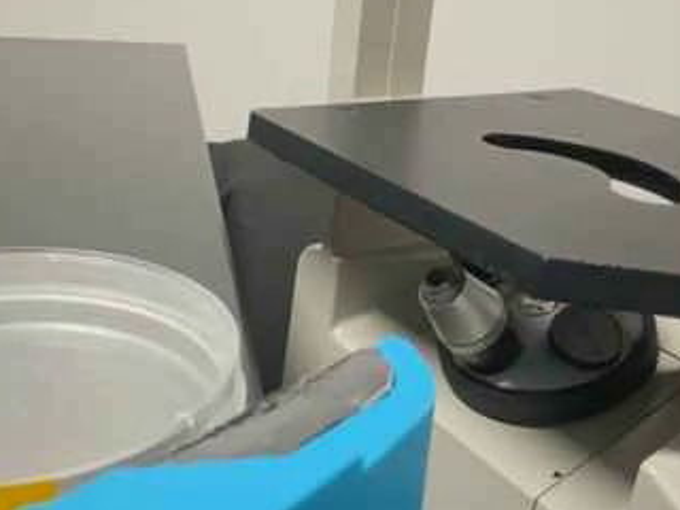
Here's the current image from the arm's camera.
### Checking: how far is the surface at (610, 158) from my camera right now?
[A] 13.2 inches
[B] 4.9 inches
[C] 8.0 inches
A

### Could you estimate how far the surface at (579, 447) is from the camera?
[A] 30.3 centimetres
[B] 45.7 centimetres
A

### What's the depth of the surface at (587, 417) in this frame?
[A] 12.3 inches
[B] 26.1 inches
A

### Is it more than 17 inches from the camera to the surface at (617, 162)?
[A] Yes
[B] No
B

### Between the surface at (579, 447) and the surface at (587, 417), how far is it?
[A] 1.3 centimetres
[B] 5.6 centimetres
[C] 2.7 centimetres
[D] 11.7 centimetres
A

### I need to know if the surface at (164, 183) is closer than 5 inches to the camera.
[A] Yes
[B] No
B

